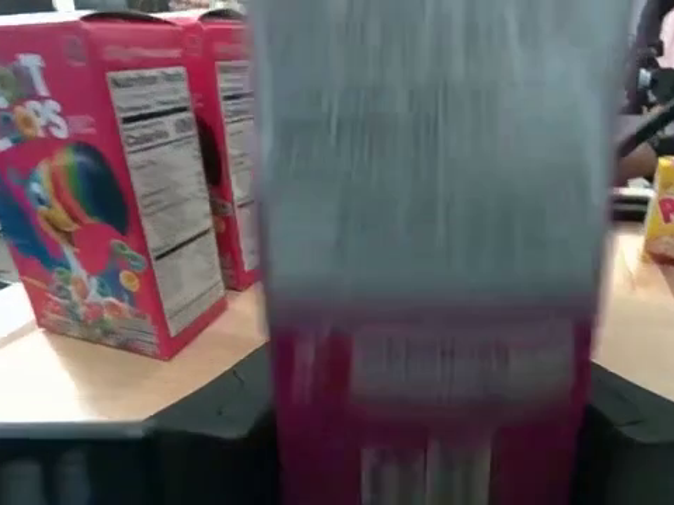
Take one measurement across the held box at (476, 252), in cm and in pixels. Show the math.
Actual size ≈ 4.1 cm
Opposite edges: (261, 252), (605, 252)
Apparent size = 605 - 261 = 344 px
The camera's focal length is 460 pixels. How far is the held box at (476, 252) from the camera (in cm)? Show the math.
Distance = focal length × actual size / apparent size = 460 × 4.1 / 344 = 5.5 cm
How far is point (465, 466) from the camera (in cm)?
6.1
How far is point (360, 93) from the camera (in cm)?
5.0
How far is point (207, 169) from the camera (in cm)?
20.0
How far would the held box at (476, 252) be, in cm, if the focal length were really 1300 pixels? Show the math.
Distance = focal length × actual size / apparent size = 1300 × 4.1 / 344 = 15.5 cm
